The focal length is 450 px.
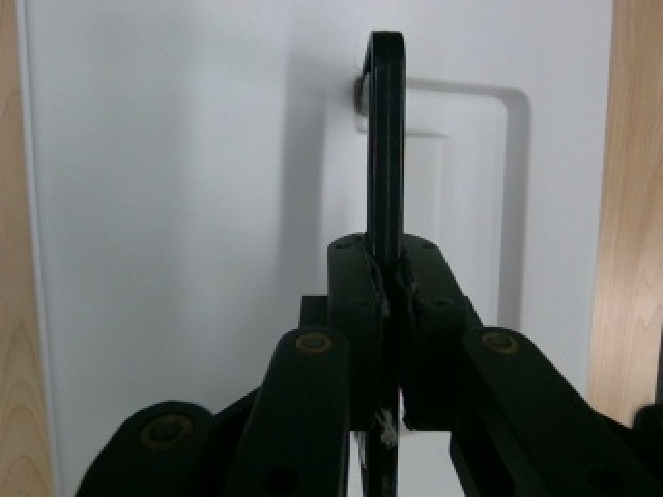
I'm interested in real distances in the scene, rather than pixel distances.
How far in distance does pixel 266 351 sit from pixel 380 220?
0.690 feet

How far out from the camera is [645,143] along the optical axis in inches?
13.77

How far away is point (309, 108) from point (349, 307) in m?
0.217

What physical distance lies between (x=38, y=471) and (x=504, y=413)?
302mm

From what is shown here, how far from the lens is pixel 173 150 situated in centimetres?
26.3

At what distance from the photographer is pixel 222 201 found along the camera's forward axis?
0.894 ft

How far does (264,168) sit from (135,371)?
144 mm

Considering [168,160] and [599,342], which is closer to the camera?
[168,160]

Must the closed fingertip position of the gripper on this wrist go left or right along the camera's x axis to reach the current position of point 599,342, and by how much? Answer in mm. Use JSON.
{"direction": "right", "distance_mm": 205}

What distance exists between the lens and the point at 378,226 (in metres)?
0.098

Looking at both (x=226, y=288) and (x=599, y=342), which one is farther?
(x=599, y=342)

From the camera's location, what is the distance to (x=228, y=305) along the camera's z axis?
0.919 ft

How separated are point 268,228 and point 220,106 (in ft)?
0.254

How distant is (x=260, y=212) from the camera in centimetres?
27.8

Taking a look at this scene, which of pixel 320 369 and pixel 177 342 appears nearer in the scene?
pixel 320 369

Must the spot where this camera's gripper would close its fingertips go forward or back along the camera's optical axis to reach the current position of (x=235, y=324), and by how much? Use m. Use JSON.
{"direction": "forward", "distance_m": 0.170}

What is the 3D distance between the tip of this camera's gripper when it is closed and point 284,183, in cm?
17.8

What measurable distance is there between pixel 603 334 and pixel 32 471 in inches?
16.08

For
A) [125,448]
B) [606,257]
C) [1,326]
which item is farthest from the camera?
[606,257]

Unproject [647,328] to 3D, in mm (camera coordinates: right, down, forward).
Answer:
(265, 67, 368)

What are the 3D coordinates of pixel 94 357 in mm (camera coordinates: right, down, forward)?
(-138, 63, 265)

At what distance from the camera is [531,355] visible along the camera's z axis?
0.225ft

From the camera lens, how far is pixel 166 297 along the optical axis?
271 mm

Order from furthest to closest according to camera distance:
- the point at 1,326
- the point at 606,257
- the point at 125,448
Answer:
the point at 606,257, the point at 1,326, the point at 125,448

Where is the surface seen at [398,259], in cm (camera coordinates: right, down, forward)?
(1.5, 0.3, 9.9)

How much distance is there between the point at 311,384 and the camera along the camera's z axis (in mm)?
63

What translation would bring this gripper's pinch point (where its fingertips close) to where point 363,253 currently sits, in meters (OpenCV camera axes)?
(-0.004, -0.005, -0.008)
